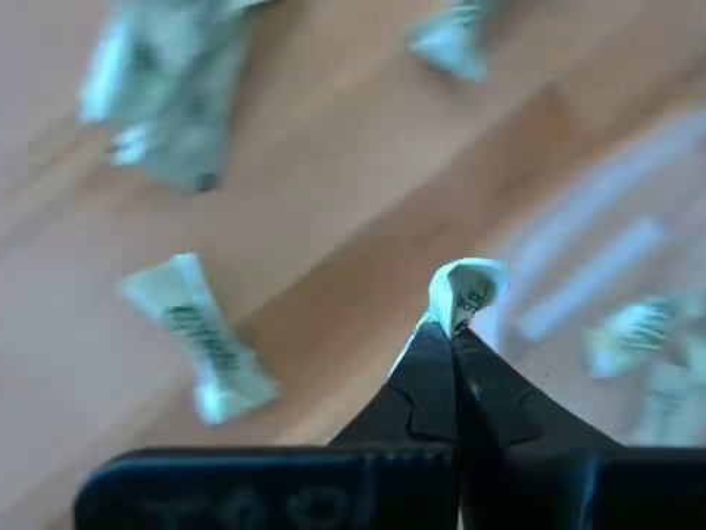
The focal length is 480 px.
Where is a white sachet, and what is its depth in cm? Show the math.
Location: (166, 292)
Edges: (154, 267), (244, 412)
Apparent span = √((244 − 154)² + (412 − 267)²) = 171 px
Actual span ≈ 6.2 cm
Depth = focal length × actual span ÷ apparent span = 480 × 6.2 ÷ 171 = 17.4 cm
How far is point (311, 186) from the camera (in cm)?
17.7
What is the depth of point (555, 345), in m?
0.213
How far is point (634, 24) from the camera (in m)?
0.207
